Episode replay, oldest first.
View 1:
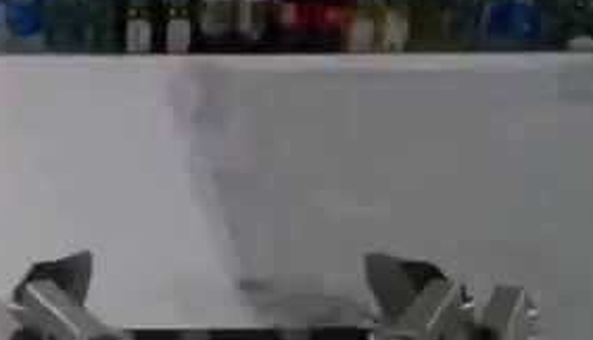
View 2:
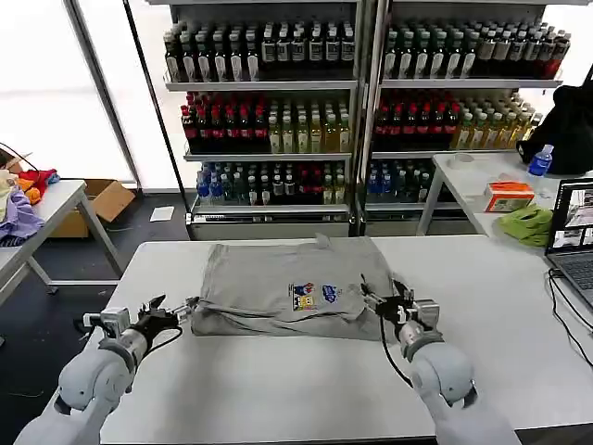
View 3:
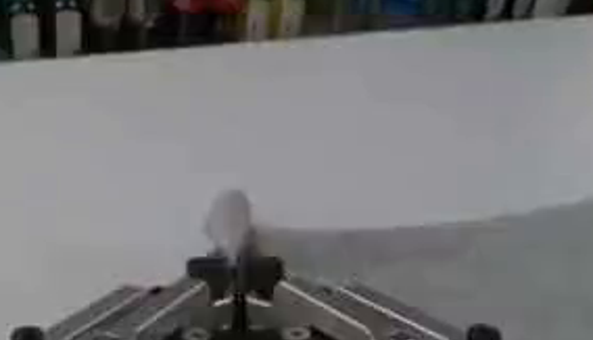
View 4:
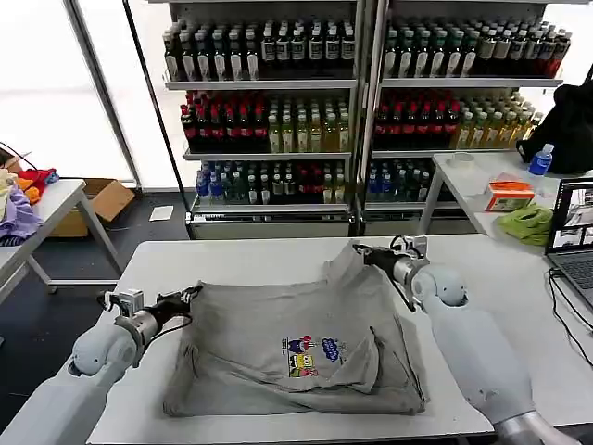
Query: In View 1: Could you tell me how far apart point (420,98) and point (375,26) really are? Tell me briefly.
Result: Roughly 90.8cm in a straight line.
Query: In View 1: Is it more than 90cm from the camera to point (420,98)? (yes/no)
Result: No.
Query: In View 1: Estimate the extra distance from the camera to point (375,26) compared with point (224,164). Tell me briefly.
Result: Approximately 97.0cm.
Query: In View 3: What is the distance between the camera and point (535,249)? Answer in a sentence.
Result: It's roughly 33.3cm from the lens.
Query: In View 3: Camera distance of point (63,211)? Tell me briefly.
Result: 30.0cm from the camera.
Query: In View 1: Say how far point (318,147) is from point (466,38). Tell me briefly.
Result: approx 100.1cm
